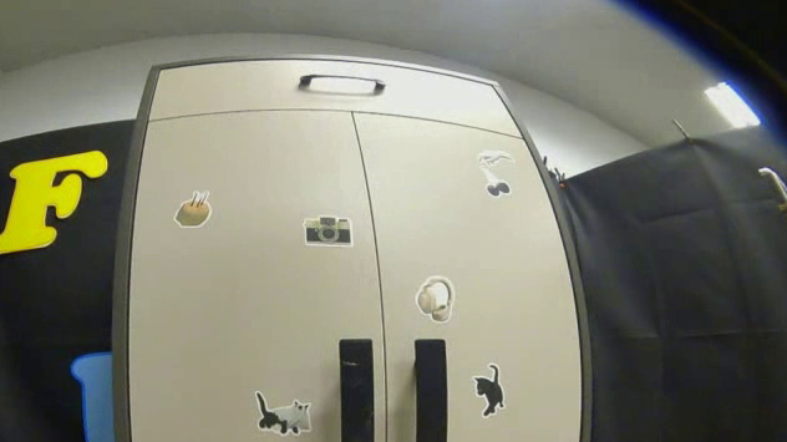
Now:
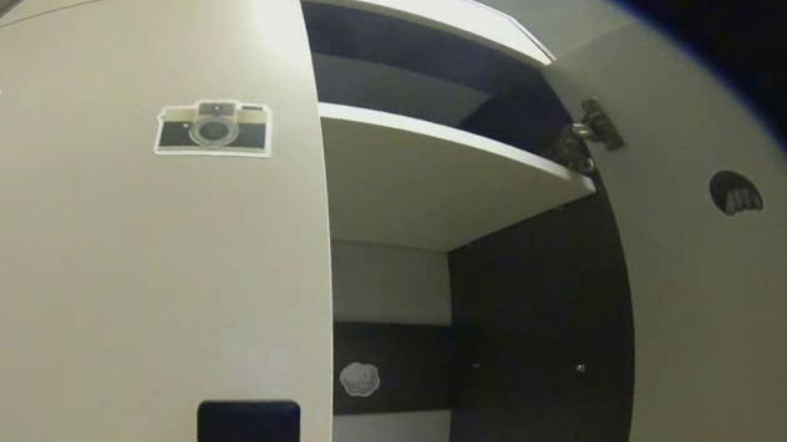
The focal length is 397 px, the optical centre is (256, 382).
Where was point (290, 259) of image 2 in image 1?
[364, 291]
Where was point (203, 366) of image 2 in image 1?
[333, 333]
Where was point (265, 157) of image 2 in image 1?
[351, 247]
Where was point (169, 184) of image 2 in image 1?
[314, 260]
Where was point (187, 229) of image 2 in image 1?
[323, 280]
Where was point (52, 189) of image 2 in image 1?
[261, 258]
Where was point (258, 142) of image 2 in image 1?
[347, 239]
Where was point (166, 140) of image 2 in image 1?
[308, 237]
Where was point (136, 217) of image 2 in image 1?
[302, 274]
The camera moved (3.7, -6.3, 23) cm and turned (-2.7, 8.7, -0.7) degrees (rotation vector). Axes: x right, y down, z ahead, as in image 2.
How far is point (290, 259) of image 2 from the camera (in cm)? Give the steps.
Same point in image 1: (364, 291)
Lens distortion: too large to triangulate
Estimated depth ≈ 14.5 cm
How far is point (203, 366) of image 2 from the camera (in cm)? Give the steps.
Same point in image 1: (333, 333)
Lens distortion: small
With the camera's turn undone = (333, 333) rotated by (2.7, -8.7, 0.7) degrees = (273, 315)
Parallax in x = 273 - 203 = 70 px
Pixels from centre = 273 - 256 = 17 px
Depth = (focal length × move right - pixels from centre × move ahead) / parallax = (397 × 3.7 - 17 × 23) / 70 = (1468.9 - 391) / 70 = 1077.9 / 70 = 15.4 cm
